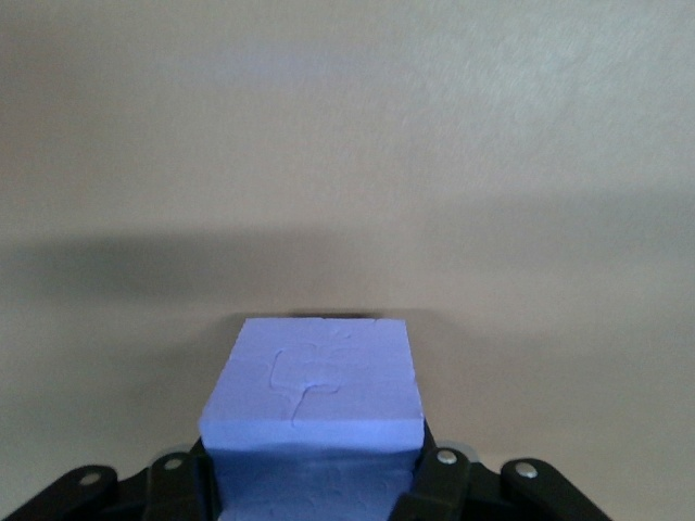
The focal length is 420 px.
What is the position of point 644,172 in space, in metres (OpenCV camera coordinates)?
(0.123, -0.038, 0.175)

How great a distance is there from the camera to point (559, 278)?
18.6 cm

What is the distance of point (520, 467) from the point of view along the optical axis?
0.346ft

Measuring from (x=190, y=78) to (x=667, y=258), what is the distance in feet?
0.715

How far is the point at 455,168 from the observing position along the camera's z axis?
6.96 inches

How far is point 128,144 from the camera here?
17.8cm

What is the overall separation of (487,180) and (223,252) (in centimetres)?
11.9

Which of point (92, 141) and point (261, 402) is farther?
point (92, 141)

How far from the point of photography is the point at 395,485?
0.117 m

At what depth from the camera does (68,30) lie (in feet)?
0.556

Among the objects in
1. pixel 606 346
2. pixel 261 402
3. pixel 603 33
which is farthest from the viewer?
pixel 606 346

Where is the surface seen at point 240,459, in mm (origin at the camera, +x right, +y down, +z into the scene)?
(-30, 54, 114)

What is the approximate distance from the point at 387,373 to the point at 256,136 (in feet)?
0.364

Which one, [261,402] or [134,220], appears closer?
[261,402]

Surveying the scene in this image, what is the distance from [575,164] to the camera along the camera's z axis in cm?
17.5

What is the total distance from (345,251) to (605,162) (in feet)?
0.378

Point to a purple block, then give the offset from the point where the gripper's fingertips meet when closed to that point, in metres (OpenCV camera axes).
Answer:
(315, 391), offset (0.001, -0.023, -0.043)

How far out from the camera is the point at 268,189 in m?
0.181
